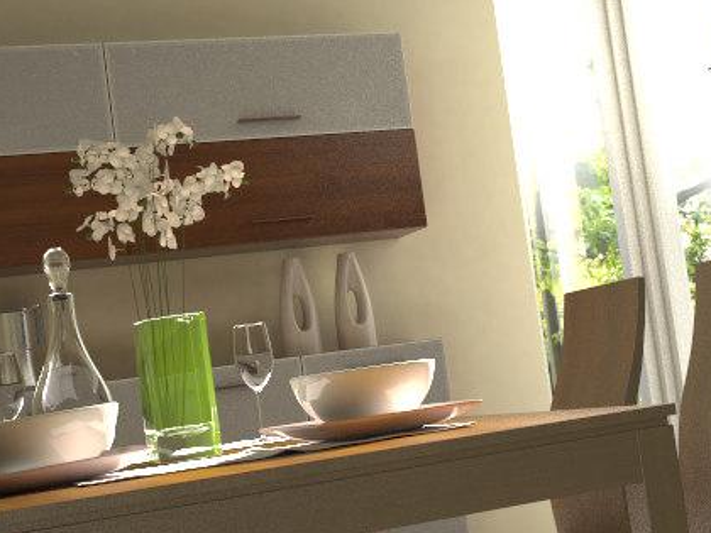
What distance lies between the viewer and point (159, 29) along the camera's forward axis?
19.8 feet

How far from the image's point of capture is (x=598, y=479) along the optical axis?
204 centimetres

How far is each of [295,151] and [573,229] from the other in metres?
1.47

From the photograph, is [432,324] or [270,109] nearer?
[270,109]

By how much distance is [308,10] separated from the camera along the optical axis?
20.5 feet

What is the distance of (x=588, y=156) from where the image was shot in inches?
263

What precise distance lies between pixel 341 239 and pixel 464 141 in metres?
0.78

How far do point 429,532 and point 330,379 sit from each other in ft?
11.7

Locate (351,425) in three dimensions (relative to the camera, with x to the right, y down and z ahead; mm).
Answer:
(-5, 238, 2266)

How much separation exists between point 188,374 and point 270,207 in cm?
311

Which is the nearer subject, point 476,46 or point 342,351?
point 342,351

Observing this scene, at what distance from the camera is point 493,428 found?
82.6 inches

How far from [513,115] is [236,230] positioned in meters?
1.55

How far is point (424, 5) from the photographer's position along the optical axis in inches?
252

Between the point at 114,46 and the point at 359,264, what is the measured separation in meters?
1.32

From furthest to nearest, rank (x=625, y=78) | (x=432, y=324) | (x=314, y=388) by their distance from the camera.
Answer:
(x=625, y=78) → (x=432, y=324) → (x=314, y=388)

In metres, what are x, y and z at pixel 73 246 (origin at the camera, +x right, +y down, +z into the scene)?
(-0.99, -0.07, 5.51)

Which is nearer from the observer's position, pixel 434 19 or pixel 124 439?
pixel 124 439

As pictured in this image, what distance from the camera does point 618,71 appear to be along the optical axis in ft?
22.0

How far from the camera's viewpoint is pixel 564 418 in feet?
6.86

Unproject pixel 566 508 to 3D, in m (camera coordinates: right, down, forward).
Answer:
(0.45, 0.52, 3.21)

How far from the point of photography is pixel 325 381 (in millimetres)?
2331

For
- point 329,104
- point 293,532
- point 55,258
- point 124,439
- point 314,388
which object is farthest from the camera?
point 329,104
